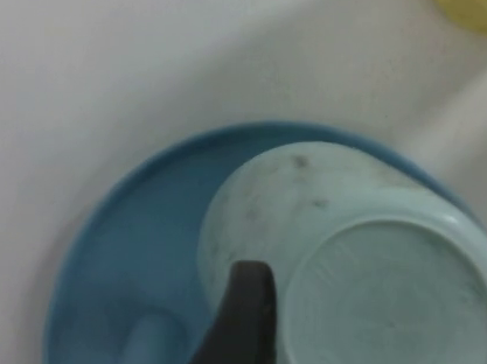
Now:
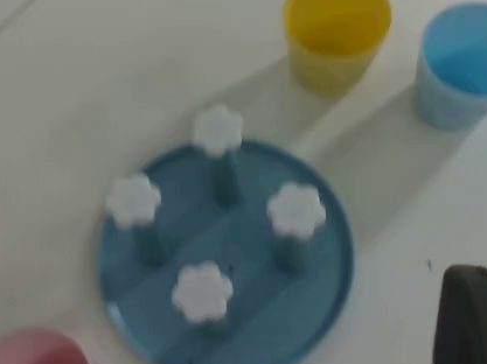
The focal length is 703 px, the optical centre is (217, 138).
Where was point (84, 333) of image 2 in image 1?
out of view
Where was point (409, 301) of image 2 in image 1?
out of view
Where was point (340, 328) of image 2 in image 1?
out of view
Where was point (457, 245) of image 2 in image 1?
out of view
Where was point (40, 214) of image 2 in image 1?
out of view
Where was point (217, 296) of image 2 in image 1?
out of view
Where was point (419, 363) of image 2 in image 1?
out of view
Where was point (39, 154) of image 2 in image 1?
out of view
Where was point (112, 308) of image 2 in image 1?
out of view
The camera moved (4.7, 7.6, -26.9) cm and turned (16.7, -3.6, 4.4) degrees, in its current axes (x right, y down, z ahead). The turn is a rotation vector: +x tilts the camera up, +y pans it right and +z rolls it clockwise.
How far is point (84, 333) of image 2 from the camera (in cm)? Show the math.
In image 1: out of view, so can't triangulate
Estimated depth ≈ 51.9 cm
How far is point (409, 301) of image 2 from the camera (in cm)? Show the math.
In image 1: out of view, so can't triangulate
Estimated depth ≈ 50.9 cm
